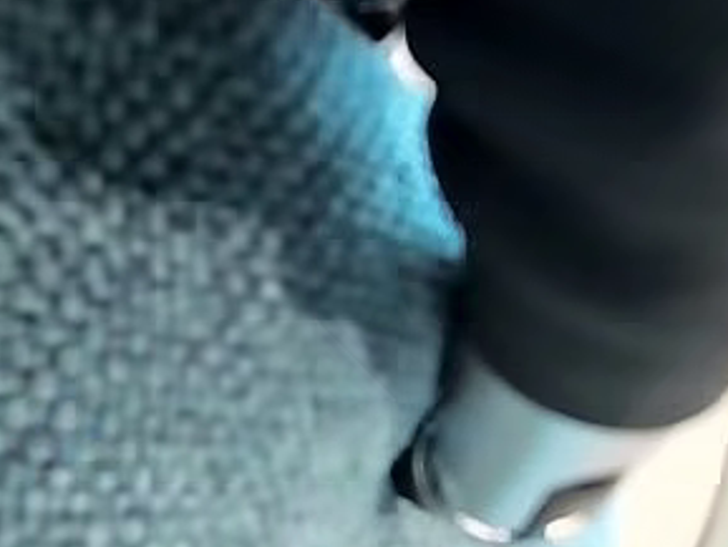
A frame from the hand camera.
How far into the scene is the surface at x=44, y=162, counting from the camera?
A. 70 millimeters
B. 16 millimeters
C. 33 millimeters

A

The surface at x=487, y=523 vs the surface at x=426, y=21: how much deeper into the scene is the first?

23 millimeters

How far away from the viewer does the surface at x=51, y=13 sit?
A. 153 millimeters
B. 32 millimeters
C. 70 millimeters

C

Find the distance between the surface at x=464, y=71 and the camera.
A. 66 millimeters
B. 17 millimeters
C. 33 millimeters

A

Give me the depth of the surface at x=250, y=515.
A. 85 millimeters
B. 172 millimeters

A

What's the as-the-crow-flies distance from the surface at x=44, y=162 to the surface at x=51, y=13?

13 millimeters

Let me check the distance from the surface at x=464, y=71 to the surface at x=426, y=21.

6 millimeters

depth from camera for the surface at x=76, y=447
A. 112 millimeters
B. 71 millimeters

B

